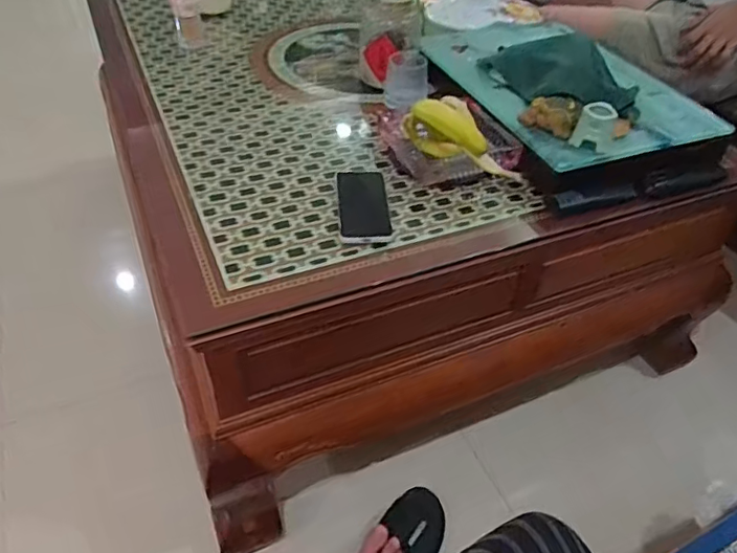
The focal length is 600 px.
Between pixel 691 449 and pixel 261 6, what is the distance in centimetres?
134.4

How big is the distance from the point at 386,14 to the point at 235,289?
0.57m

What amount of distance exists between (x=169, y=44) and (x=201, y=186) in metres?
0.50

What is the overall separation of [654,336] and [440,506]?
58.0cm

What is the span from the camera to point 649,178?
89.8 cm

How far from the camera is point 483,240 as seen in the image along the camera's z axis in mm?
846

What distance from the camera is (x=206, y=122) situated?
1014mm

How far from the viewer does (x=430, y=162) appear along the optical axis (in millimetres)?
883

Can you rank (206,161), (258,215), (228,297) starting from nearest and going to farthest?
(228,297) < (258,215) < (206,161)

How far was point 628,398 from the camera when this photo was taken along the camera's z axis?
1.26 meters

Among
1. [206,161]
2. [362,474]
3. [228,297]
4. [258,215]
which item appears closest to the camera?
[228,297]

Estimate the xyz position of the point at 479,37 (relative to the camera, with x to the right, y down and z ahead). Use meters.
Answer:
(0.215, -0.462, 1.139)

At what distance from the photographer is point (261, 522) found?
38.65 inches

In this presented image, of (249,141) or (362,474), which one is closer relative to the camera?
(249,141)

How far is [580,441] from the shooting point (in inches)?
51.40

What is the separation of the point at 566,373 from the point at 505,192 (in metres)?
0.46

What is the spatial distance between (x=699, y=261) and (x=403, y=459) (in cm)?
65.8

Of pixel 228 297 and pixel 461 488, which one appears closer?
pixel 228 297

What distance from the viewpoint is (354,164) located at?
3.091 ft

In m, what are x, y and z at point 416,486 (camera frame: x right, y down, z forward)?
(0.086, 0.377, 1.068)

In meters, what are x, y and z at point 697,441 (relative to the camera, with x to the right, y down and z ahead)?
(0.674, 0.338, 1.176)

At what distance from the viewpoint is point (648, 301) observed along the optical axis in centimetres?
108.6
